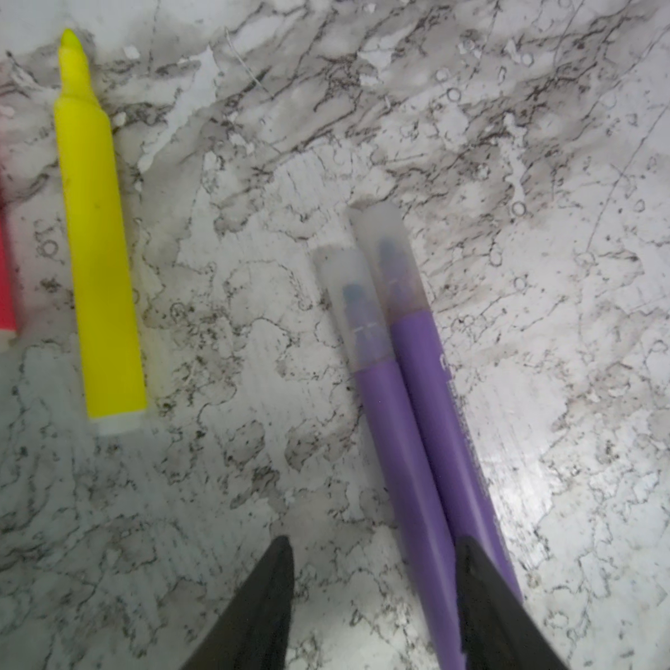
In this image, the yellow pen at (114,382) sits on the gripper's left.
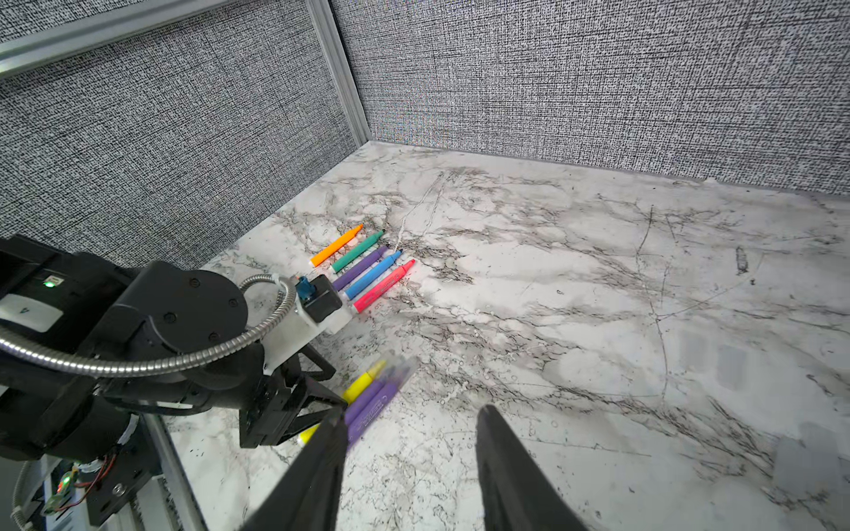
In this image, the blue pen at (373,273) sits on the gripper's left.
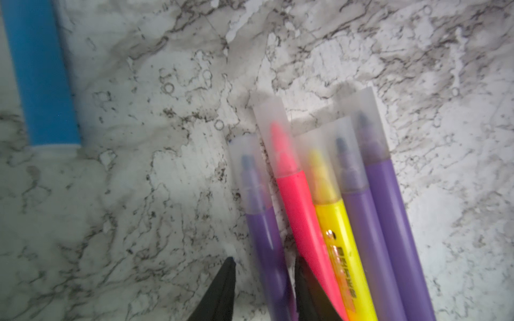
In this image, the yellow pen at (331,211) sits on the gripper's right.
